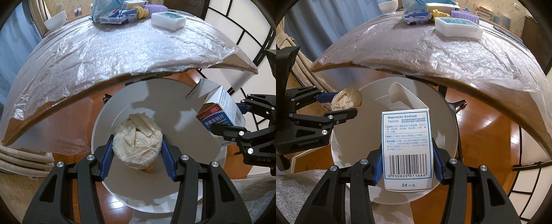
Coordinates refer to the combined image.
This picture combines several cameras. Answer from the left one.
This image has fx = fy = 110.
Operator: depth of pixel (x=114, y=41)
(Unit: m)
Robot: 0.11 m or so.
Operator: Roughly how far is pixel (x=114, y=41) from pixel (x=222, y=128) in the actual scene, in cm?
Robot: Roughly 18 cm in a straight line.
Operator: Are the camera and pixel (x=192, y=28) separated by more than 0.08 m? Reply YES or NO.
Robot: YES
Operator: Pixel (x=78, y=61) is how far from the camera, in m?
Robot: I'd say 0.10 m.
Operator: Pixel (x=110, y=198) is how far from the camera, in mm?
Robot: It's roughly 589 mm from the lens.
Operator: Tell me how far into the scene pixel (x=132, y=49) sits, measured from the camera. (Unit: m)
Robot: Approximately 0.10 m.
